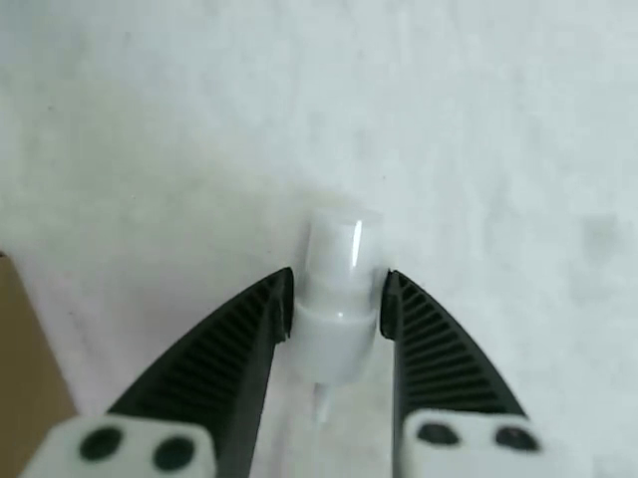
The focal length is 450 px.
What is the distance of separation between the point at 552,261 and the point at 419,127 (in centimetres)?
5.4

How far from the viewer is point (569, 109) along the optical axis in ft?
0.388

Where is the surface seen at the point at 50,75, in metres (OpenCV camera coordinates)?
(-0.075, -0.044, 0.121)

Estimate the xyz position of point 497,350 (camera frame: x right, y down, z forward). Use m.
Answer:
(0.052, 0.034, 0.137)

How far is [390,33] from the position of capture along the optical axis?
0.117 metres

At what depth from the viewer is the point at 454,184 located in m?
0.126

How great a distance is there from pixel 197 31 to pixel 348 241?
0.227 ft

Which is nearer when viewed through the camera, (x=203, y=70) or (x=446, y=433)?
(x=446, y=433)

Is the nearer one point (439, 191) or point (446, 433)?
point (446, 433)

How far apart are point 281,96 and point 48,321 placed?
3.96 inches

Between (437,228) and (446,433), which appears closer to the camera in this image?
(446,433)

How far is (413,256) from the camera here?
13.3cm

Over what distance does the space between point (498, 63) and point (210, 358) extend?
0.334 feet

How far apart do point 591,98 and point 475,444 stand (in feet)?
0.306

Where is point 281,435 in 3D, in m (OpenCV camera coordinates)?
(-0.016, 0.066, 0.151)

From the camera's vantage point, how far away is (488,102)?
11.9 centimetres

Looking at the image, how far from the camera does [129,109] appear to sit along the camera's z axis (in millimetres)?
125

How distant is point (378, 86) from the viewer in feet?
0.396

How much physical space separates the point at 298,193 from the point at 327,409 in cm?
7.2

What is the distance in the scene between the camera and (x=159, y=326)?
14.0 centimetres

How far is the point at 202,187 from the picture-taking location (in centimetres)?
13.0
